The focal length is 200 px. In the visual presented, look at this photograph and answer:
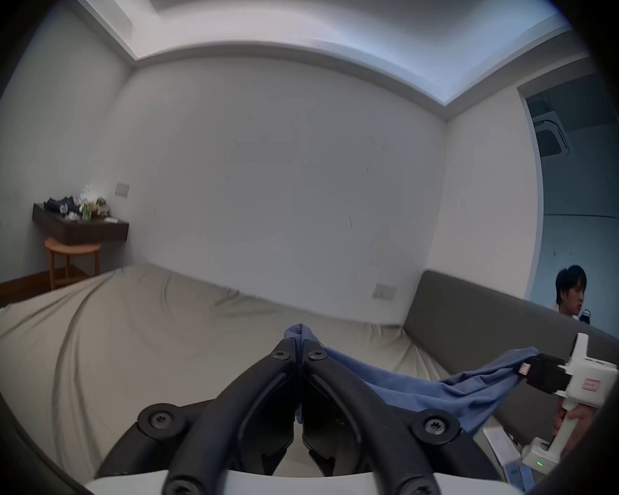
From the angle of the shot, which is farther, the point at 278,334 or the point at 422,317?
the point at 422,317

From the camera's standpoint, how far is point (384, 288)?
1317 mm

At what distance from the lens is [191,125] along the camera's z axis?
1.09 meters

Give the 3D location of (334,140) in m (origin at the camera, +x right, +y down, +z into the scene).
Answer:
(0.173, -0.722, 1.205)

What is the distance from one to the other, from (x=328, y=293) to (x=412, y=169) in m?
1.09

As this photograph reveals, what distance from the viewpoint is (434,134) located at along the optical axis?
126.9 cm

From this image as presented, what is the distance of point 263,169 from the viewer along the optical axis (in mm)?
1176

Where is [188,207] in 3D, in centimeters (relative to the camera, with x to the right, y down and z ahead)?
(-80.8, -27.7, 114.5)

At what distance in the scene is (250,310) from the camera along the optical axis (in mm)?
1022

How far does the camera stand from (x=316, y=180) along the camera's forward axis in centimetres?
121.5

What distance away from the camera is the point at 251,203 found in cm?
118.6

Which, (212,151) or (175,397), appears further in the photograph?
(212,151)

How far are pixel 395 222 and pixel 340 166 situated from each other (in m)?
0.54

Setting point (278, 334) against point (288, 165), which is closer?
point (278, 334)

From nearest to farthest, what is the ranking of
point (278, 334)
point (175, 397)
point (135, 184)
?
point (175, 397), point (278, 334), point (135, 184)

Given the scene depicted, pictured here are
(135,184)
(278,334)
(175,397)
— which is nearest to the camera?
(175,397)

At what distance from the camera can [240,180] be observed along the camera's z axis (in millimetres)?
1167

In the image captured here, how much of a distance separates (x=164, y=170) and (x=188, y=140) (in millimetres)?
284

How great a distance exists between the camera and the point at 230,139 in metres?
1.14

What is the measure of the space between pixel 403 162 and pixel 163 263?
1.89 m

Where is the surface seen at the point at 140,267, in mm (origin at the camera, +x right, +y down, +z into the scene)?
(-1145, 124, 1011)

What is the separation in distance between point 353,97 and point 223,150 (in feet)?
3.38

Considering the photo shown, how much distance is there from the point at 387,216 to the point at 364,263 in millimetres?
360
